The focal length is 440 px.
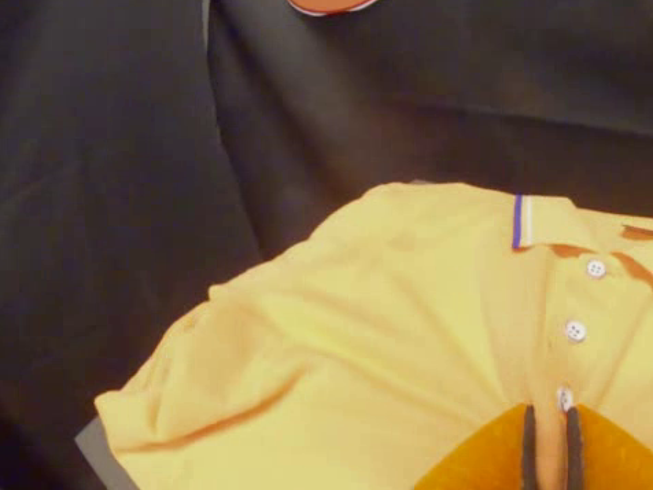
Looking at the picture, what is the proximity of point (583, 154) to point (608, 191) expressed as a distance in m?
0.074

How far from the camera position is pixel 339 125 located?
2.477 ft

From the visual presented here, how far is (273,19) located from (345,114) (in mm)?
260

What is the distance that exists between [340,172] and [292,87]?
203mm

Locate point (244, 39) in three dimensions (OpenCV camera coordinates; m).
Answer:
(-0.211, -0.425, 0.762)

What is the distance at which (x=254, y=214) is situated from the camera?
93.1 centimetres

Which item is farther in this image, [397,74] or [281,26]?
[281,26]

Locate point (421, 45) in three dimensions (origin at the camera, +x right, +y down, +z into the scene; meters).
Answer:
(0.108, -0.327, 0.575)

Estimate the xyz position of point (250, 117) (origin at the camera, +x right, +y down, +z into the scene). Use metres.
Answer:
(-0.178, -0.277, 0.855)

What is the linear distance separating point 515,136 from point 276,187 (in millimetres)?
501

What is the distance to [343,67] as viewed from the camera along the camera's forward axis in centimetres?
68.7

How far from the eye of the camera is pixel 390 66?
0.629 meters

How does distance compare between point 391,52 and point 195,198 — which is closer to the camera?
point 391,52

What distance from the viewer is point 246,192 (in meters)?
0.909

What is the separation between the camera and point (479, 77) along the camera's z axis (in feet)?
1.797

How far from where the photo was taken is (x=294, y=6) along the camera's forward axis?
2.227 ft

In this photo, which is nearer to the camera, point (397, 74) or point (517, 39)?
point (517, 39)

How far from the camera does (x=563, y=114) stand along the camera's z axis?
498mm

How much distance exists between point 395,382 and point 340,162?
665 mm

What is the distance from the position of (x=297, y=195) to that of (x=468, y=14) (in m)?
0.515

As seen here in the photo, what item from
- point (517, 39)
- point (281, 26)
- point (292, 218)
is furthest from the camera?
point (292, 218)

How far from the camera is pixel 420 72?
0.602 m

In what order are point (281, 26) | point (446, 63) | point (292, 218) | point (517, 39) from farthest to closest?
1. point (292, 218)
2. point (281, 26)
3. point (446, 63)
4. point (517, 39)
